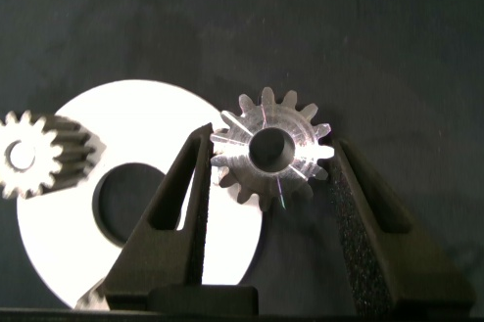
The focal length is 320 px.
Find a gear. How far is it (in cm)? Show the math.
Position in the image: (35, 152)
Endpoints: (26, 111), (44, 192)
Span in pixels = √((44 - 26)² + (192 - 111)²) = 83 px
True span ≈ 3.9 cm
Distance from the camera = focal length × true span / span in pixels = 320 × 3.9 / 83 = 15.0 cm
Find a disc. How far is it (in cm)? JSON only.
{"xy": [139, 115], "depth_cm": 17.1}
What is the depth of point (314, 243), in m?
0.18
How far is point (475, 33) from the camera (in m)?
0.17
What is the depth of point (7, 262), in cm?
18.9
